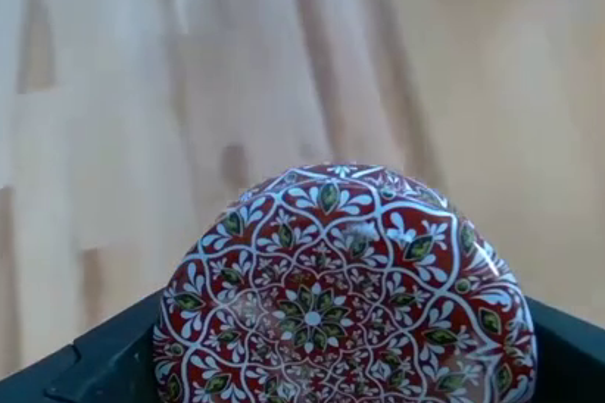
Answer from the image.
> Robot, how far are your fingertips from the squat patterned holder located at x=346, y=327 in inches? Number only.
1.3
